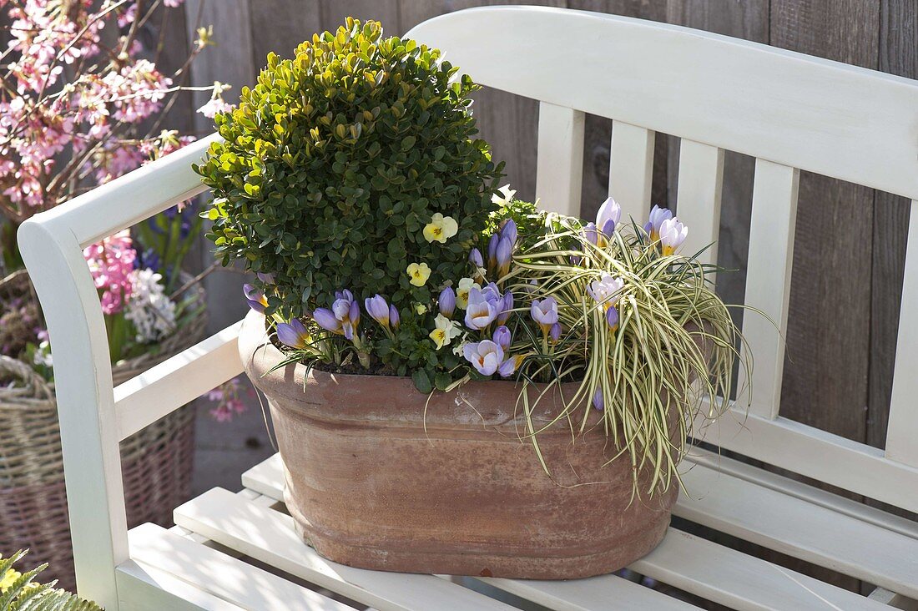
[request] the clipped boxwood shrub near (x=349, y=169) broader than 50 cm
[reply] no
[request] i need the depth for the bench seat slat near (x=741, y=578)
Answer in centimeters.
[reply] 164.6 cm
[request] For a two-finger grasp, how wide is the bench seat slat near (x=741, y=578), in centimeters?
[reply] 5.9 cm
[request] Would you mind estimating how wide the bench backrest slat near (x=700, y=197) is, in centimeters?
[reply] 5.1 cm
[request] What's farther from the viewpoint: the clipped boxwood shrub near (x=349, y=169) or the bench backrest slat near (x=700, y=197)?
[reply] the bench backrest slat
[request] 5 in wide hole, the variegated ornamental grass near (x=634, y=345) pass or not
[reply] no
